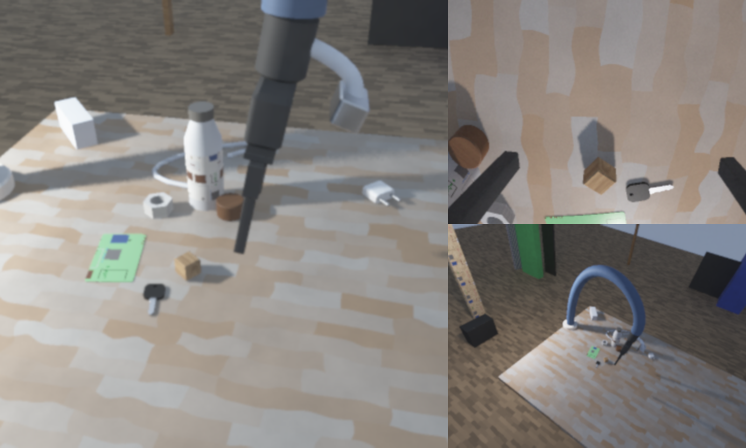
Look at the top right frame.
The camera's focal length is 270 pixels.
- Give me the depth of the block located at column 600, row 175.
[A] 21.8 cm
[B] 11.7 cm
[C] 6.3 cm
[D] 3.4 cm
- [A] 21.8 cm
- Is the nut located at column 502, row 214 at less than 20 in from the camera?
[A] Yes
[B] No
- [A] Yes
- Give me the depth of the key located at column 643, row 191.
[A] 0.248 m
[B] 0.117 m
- [A] 0.248 m
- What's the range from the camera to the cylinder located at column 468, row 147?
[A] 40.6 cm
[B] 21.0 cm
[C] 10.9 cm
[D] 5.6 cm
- [B] 21.0 cm
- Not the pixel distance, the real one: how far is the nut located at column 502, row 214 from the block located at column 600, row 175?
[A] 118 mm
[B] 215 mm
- [A] 118 mm
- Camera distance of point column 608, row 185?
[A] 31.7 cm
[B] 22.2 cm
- [B] 22.2 cm
